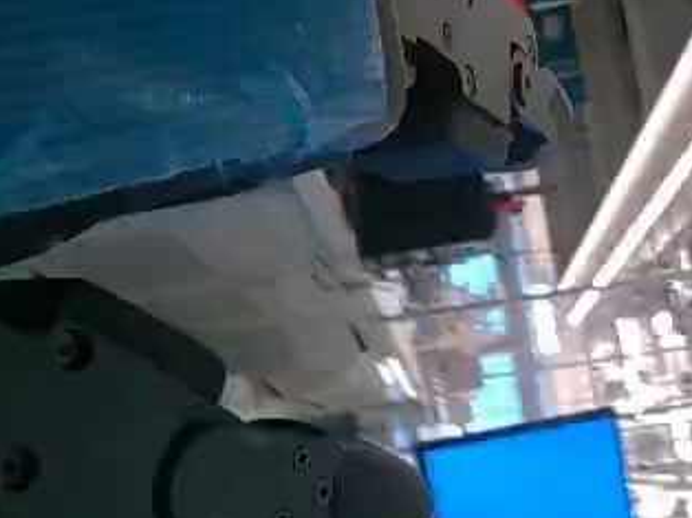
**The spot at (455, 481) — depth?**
4.6 ft

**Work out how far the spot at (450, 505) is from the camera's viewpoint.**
4.5 ft

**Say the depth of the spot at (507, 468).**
4.5 ft

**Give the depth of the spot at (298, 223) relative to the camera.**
6.5 ft

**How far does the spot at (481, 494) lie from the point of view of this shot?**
4.5 ft

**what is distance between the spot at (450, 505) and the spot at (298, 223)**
2.7 ft

